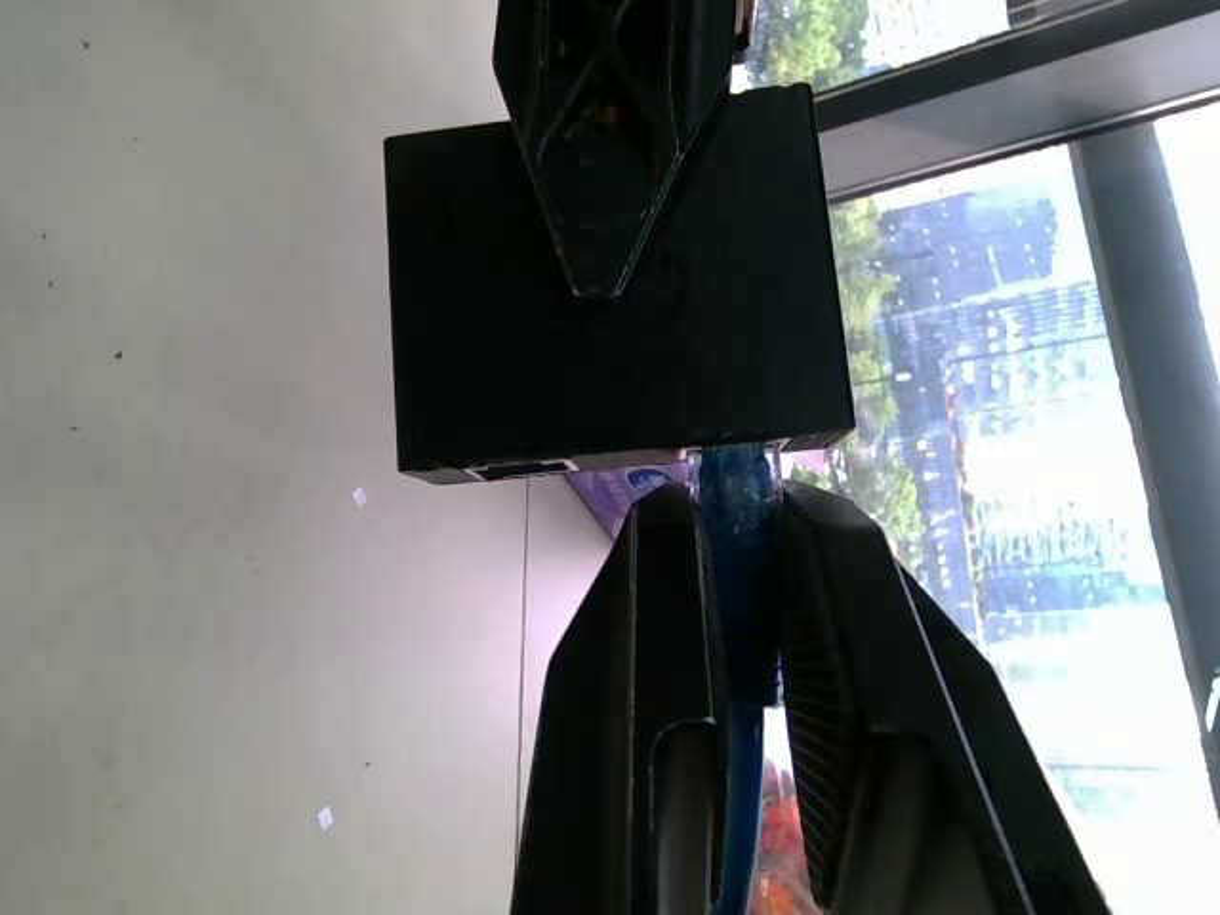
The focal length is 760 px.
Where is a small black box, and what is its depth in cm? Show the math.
Pixel: (523, 376)
Opposite edges: (391, 308), (833, 264)
Size in the image = sqrt((833 - 391)**2 + (308 - 264)**2) = 444 px
True size ~ 6.0 cm
Distance = focal length * true size / size in the image = 760 * 6.0 / 444 = 10.3 cm
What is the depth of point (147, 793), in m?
0.181
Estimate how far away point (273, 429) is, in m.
0.235
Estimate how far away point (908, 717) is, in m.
0.060
